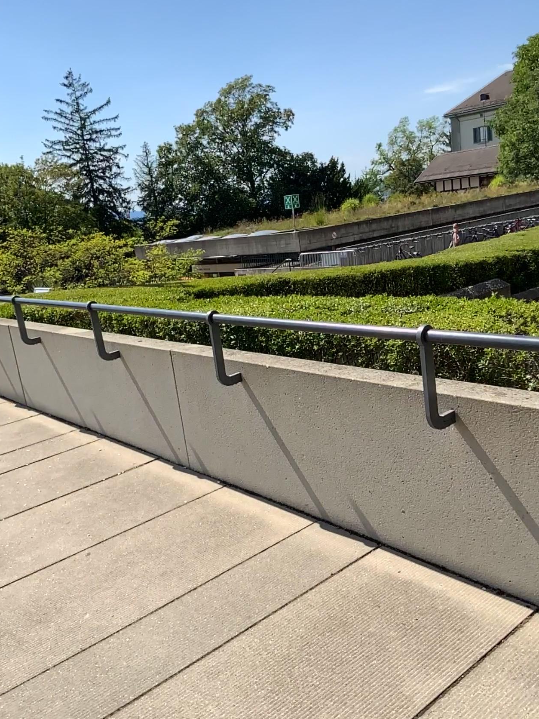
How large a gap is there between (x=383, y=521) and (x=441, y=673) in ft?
2.95

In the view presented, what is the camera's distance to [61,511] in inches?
149

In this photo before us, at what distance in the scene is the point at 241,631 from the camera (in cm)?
257

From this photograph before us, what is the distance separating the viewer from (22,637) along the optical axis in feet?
8.79

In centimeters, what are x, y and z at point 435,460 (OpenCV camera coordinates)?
(67, 41, 277)

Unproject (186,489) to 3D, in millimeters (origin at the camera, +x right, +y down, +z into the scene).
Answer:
(-484, 762, 3994)

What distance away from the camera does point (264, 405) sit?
3.54 meters

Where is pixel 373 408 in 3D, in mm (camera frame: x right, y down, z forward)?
(452, 216, 2979)

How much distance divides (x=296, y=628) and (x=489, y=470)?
0.93m

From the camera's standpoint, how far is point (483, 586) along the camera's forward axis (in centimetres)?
270

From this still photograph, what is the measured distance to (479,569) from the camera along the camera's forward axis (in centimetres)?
273

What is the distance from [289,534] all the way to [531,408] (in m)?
1.37

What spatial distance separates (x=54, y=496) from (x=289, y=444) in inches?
60.0

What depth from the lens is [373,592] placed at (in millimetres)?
2718

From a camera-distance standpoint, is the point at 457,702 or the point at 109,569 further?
the point at 109,569

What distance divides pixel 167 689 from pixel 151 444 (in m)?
2.36

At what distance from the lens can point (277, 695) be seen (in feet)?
7.27

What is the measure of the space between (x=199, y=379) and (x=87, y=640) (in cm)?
168

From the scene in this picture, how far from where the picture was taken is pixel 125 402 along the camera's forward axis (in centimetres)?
472

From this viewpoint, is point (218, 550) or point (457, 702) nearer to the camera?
point (457, 702)
